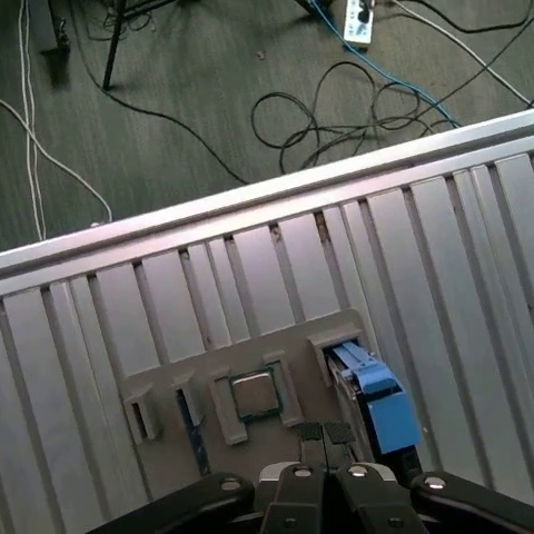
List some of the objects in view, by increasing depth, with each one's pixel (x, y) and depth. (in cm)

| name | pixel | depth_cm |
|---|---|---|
| gray mounting plate | [165, 450] | 36.3 |
| white power strip | [357, 33] | 123.2 |
| black cable | [325, 138] | 124.1 |

